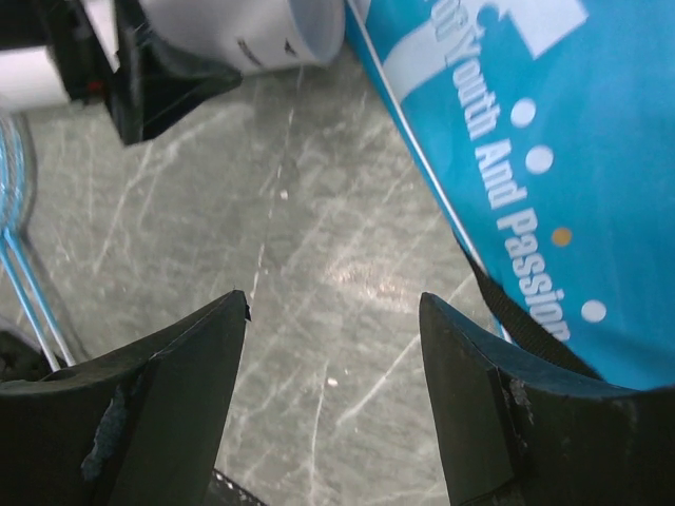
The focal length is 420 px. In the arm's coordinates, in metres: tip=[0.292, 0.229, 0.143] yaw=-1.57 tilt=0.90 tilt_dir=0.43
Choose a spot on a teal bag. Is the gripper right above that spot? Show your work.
Teal bag: pixel (570, 127)
Where the gripper would land: (433, 266)
Gap right in the picture ≈ 0.074 m
Gap up in the picture ≈ 0.073 m
Picture right, in the arm's axes = (cos(yaw), sin(yaw)) = (cos(-1.57), sin(-1.57)) = (0.001, -1.000)
Picture up, in the arm's axes = (-sin(yaw), cos(yaw)) = (1.000, 0.001)
Move = gap right * picture right + gap up * picture up = 0.074 * (0.001, -1.000) + 0.073 * (1.000, 0.001) = (0.073, -0.074) m
Goal = tip + move = (0.292, 0.229) + (0.073, -0.074) = (0.365, 0.155) m
Distance to move = sqrt(0.073^2 + (-0.074)^2) = 0.104 m
Lined up (within 0.02 m)? 0.104 >= 0.02, so no
